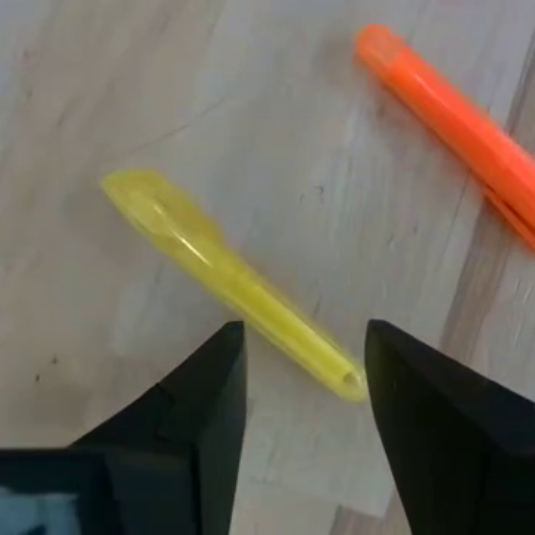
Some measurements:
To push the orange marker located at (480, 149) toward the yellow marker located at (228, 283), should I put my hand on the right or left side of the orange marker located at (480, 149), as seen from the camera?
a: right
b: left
a: right
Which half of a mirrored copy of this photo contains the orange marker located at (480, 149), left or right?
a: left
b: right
a: left
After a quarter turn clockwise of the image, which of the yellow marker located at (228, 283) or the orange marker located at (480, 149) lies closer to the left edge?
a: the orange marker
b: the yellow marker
b: the yellow marker
